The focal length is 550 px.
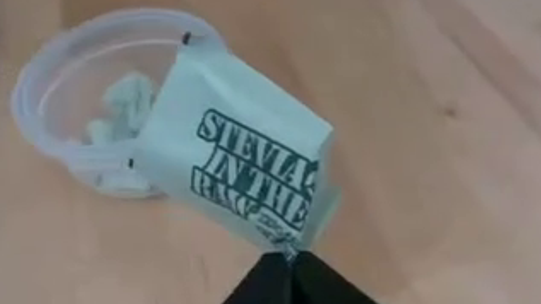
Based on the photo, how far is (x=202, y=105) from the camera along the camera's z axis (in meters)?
0.11

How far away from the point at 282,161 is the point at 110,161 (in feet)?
0.50

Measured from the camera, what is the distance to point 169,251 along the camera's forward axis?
26.1cm

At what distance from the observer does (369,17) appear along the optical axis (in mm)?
368

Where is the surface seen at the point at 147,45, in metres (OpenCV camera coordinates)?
(-0.068, -0.059, 0.306)

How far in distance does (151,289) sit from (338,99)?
149 mm

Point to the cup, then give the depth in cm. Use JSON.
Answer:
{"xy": [87, 96], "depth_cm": 29.9}

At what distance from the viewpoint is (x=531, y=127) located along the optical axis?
29.2 cm

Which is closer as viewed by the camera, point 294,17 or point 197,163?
point 197,163

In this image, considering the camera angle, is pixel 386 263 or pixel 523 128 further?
pixel 523 128

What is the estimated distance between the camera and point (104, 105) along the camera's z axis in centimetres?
30.5

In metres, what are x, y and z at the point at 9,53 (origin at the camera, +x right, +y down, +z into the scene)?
(-0.186, -0.070, 0.385)

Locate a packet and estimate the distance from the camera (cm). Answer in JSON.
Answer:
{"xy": [253, 175], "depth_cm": 11.1}

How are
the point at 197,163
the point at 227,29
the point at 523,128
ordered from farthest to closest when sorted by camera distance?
the point at 227,29
the point at 523,128
the point at 197,163

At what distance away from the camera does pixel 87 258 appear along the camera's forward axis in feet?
0.86

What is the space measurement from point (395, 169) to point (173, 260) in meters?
0.12

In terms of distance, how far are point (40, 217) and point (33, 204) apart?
1.1cm

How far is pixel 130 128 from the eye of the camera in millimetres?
291

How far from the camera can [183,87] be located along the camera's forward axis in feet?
0.37
